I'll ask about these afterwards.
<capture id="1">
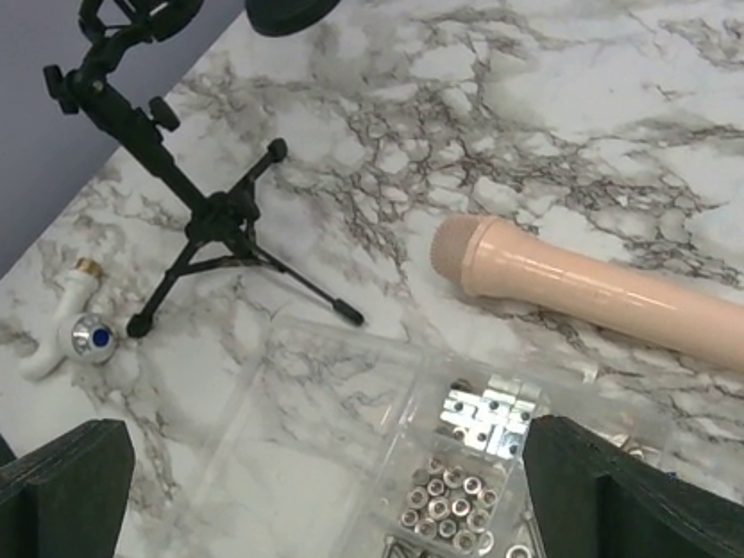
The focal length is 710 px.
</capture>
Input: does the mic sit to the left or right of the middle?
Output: right
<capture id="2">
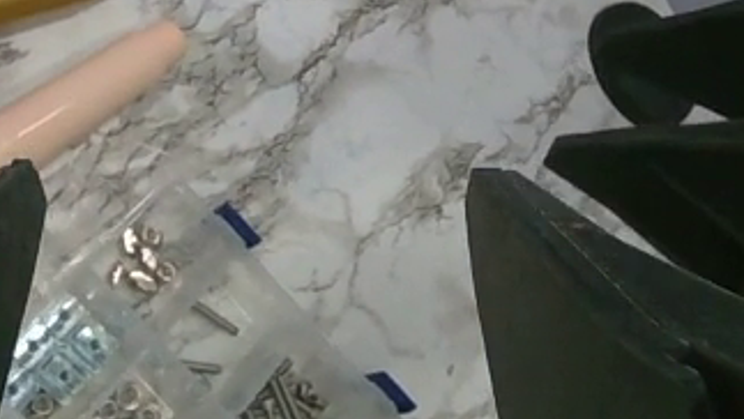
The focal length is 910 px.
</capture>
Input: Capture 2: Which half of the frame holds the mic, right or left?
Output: left
